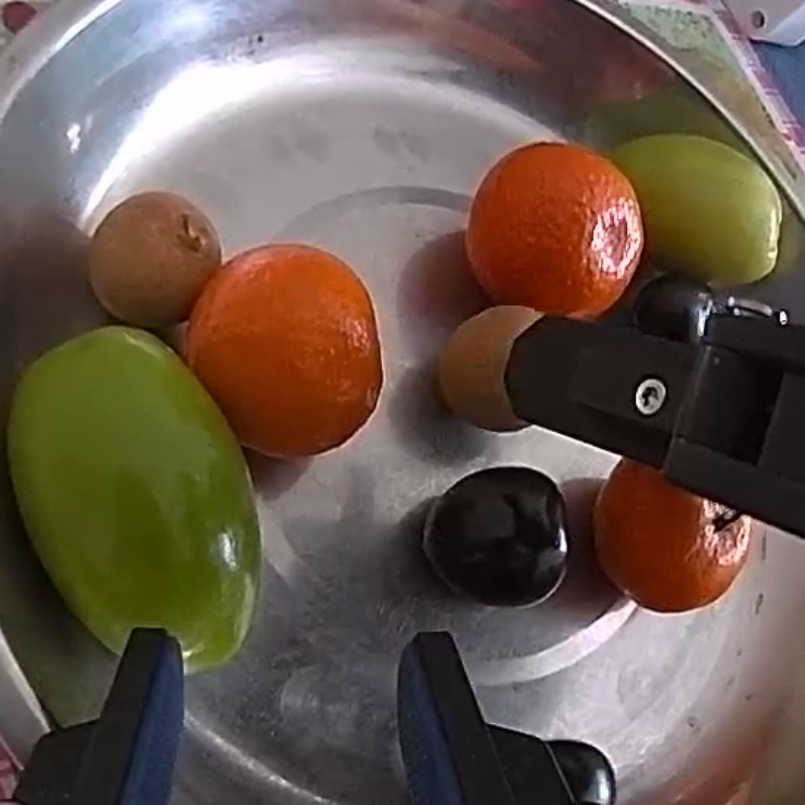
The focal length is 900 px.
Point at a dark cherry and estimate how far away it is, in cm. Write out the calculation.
Position in the image: (497, 533)
Edge pixels: (423, 536), (567, 536)
Apparent span = 567 - 423 = 144 px
Actual span ≈ 2.7 cm
Distance = focal length × actual span / apparent span = 900 × 2.7 / 144 = 16.9 cm
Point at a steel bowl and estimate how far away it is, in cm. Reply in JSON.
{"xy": [325, 82], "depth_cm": 20.4}
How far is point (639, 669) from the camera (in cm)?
18.3
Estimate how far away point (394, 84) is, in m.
0.212
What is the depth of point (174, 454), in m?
0.132
